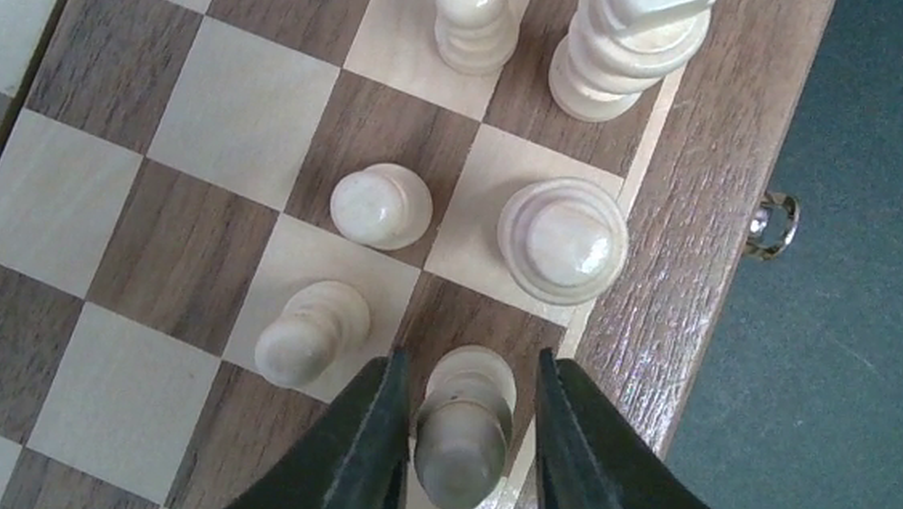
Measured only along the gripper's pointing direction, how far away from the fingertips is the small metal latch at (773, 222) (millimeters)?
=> Around 44mm to go.
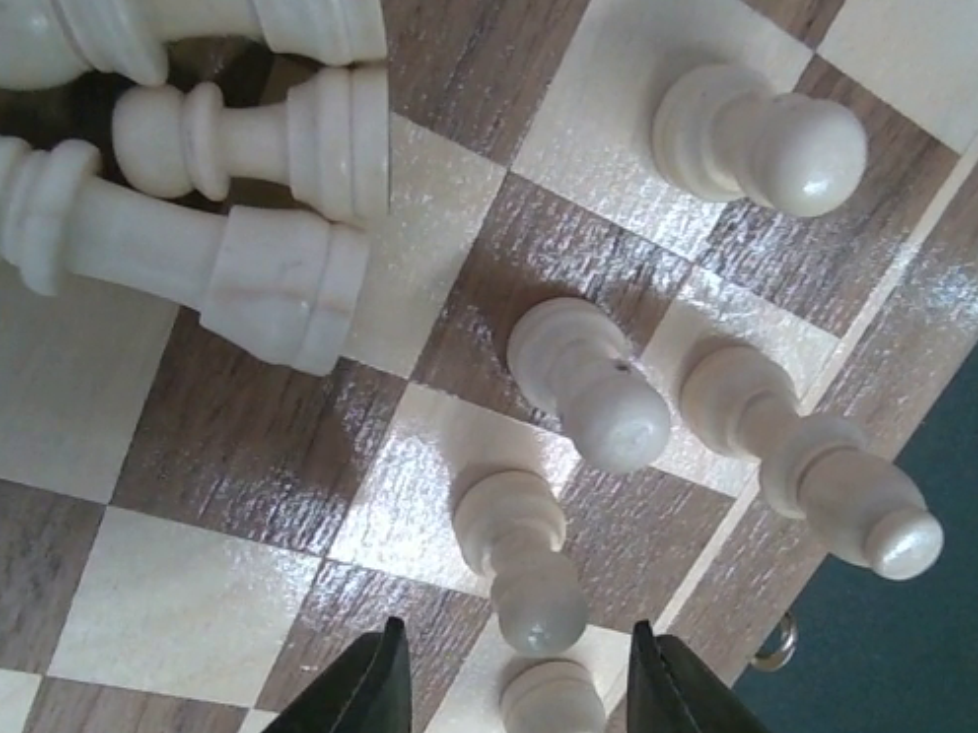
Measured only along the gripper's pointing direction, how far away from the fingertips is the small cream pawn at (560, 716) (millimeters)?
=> Around 19mm to go.
